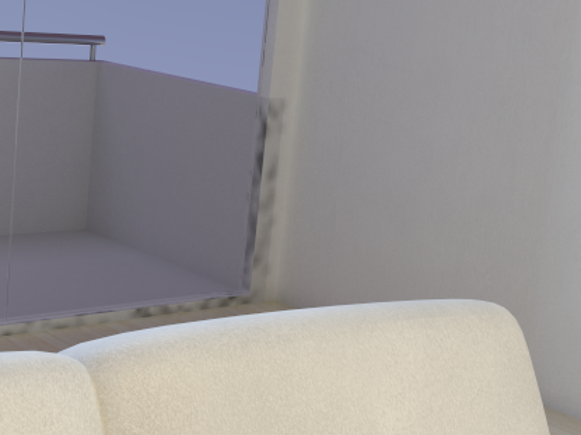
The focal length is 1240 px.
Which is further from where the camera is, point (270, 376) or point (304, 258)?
point (304, 258)

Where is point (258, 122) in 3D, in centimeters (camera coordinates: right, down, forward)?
(-12, -35, 456)

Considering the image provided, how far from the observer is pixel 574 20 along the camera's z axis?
3.68 m

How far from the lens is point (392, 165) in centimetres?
425

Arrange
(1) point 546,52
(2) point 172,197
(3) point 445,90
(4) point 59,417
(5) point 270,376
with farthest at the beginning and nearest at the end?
1. (2) point 172,197
2. (3) point 445,90
3. (1) point 546,52
4. (5) point 270,376
5. (4) point 59,417

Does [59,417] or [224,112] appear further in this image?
[224,112]

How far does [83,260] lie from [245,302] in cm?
74

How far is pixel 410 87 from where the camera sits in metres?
4.17

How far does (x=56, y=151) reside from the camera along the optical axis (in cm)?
398

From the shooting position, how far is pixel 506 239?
12.8ft

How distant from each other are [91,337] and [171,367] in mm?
2872

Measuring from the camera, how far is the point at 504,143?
3.90 metres

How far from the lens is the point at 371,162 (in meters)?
4.32

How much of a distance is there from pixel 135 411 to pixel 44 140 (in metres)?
2.85

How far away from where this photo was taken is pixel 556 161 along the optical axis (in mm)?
3758

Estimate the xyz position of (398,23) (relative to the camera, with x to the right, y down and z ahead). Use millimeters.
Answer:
(363, -656, 4195)

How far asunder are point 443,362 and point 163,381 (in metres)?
0.39

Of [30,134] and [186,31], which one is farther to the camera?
[186,31]

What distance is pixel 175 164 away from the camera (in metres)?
4.32

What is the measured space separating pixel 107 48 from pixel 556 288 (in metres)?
1.62

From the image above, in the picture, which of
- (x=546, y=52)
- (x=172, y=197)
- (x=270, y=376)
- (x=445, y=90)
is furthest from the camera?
(x=172, y=197)

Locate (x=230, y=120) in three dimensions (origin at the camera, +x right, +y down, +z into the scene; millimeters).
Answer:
(-216, -346, 4442)

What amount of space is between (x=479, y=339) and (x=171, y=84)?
2847 mm
